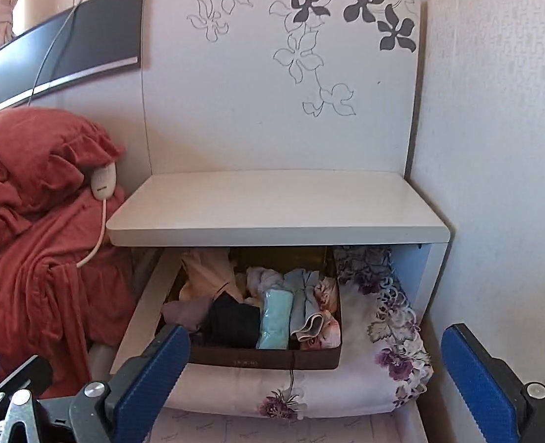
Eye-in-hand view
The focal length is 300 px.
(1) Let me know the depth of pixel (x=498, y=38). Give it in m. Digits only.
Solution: 0.254
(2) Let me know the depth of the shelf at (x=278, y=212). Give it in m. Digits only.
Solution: 0.449
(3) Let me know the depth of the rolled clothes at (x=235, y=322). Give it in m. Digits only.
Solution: 0.400
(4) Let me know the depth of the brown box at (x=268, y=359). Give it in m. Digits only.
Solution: 0.394
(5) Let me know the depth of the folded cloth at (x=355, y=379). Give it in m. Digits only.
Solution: 0.377
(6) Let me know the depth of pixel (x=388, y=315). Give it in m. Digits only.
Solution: 0.476
